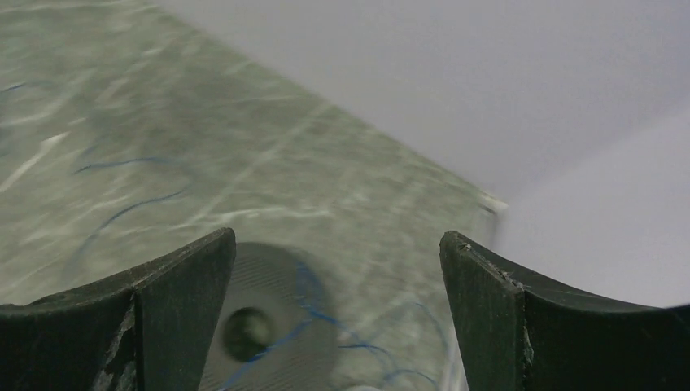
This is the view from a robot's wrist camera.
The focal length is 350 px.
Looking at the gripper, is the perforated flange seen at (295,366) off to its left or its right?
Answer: left
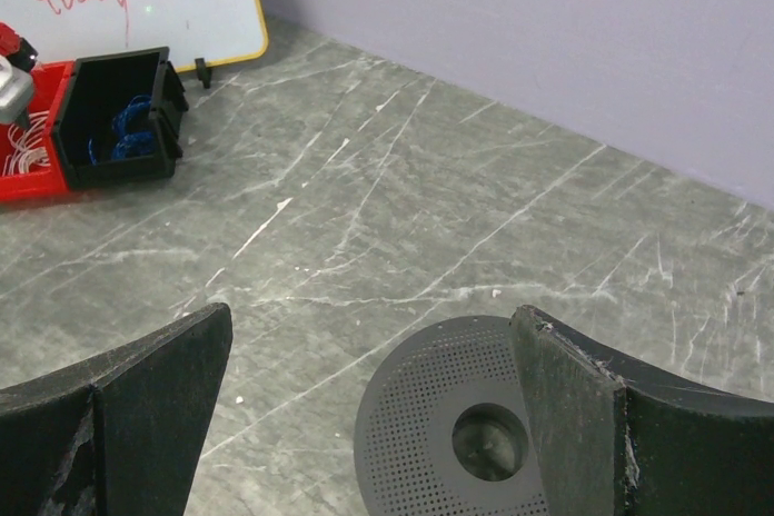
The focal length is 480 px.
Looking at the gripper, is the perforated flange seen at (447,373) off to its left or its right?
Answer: right
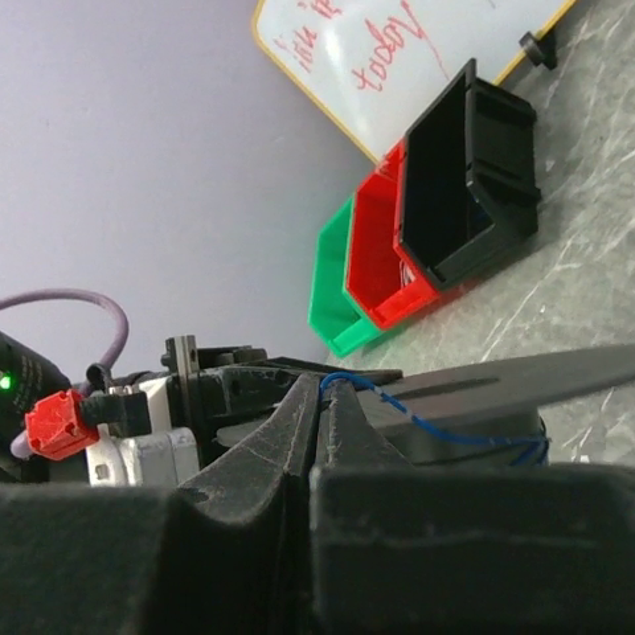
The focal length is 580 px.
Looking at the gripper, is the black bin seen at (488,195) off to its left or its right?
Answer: right
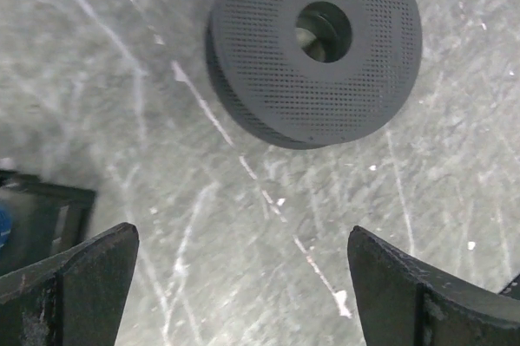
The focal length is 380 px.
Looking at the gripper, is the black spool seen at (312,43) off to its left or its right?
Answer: right
